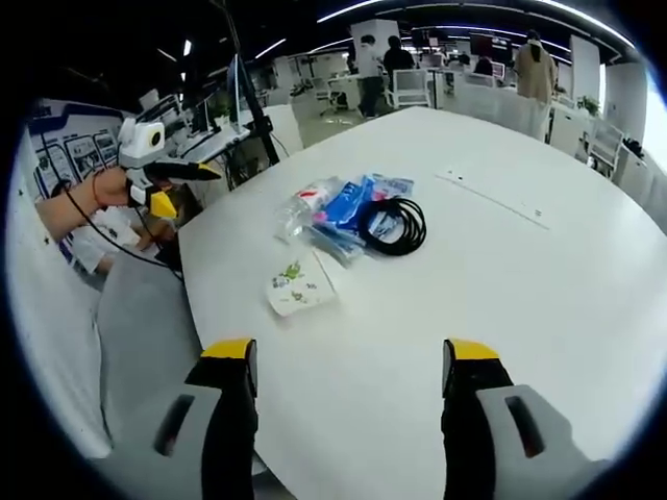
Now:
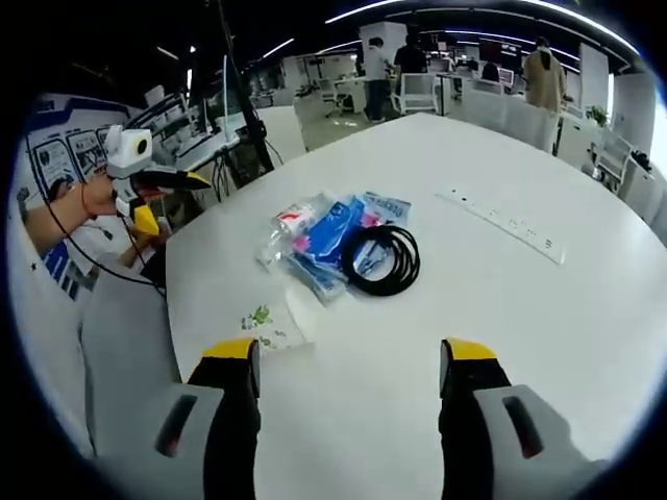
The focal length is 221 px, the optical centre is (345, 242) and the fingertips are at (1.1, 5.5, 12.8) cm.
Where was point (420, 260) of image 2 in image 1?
[426, 227]
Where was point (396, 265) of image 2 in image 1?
[406, 230]
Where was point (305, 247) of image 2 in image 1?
[325, 219]
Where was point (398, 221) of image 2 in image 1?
[404, 195]
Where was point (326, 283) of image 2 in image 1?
[346, 248]
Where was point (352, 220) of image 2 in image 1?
[365, 195]
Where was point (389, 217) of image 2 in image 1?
[395, 193]
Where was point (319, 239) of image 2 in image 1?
[336, 212]
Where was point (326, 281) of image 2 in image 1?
[345, 246]
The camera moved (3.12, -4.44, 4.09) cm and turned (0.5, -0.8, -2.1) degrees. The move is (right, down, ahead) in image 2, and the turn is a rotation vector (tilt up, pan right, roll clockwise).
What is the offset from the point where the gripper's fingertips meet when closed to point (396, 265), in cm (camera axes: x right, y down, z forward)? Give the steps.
Same point in image 1: (406, 230)
Lens distortion: small
Without the rotation = (406, 230) rotated by (-0.5, 0.8, 2.1) degrees = (410, 234)
Disparity in y = 234 - 265 = -31 px
Pixels from centre = 234 - 242 = -8 px
Depth = (focal length × move down - pixels from centre × move ahead) / disparity = (221 × (-4.44) - (-8) × 4.09) / (-31) = (-981.24 - (-32.72)) / (-31) = -948.52 / (-31) = 30.6 cm
Right of the camera ≈ 7.2 cm
Down from the camera ≈ 3.3 cm
Offset = (right, down, depth) - fingertips = (7.2, 3.3, 30.6) - (1.1, 5.5, 12.8) = (6.1, -2.2, 17.8) cm
Would the fingertips close on that exact spot? no
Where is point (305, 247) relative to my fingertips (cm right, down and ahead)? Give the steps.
Same point in image 1: (325, 219)
Lens distortion: small
Without the rotation = (325, 219) rotated by (-0.5, 0.8, 2.1) degrees = (329, 220)
Disparity in y = 220 - 247 = -27 px
Pixels from centre = 220 - 242 = -22 px
Depth = (focal length × move down - pixels from centre × move ahead) / disparity = (221 × (-4.44) - (-22) × 4.09) / (-27) = (-981.24 - (-89.98)) / (-27) = -891.26 / (-27) = 33.0 cm
Right of the camera = (x - centre x) × depth / focal length = (305 - 345) × 33.0 / 221 = -6.0 cm
Down from the camera = (y - centre y) × depth / focal length = (247 - 242) × 33.0 / 221 = 0.7 cm
Offset = (right, down, depth) - fingertips = (-6.0, 0.7, 33.0) - (1.1, 5.5, 12.8) = (-7.1, -4.8, 20.2) cm
Would the fingertips close on that exact spot? no
